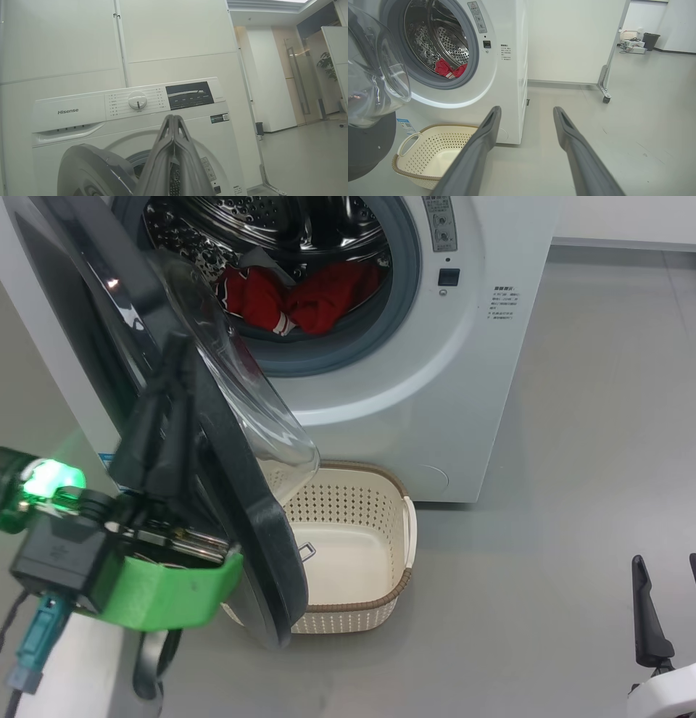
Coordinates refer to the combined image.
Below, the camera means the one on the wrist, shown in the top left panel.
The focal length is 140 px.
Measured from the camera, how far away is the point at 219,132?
0.428 meters

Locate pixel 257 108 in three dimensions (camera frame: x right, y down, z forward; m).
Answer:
(1.836, 0.228, 3.201)

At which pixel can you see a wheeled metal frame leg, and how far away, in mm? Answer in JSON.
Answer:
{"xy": [272, 189], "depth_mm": 1016}

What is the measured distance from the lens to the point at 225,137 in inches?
16.97

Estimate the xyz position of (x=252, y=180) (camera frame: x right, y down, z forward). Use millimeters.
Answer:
(570, 604, 1059)

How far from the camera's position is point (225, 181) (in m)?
0.421

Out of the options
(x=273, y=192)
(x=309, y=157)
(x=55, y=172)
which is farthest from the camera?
(x=309, y=157)

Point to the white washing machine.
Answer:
(71, 110)

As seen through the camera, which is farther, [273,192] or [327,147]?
[327,147]

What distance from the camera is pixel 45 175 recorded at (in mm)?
314

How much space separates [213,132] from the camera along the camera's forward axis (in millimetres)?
424

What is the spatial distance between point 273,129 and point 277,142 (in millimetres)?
782

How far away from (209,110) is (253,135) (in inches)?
34.01

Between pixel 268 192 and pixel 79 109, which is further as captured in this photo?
pixel 268 192

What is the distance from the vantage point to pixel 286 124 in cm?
299.8

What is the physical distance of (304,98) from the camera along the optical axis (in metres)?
3.130

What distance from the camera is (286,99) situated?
3048mm

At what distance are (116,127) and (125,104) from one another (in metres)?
0.066

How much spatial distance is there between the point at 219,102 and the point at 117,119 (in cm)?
29.3
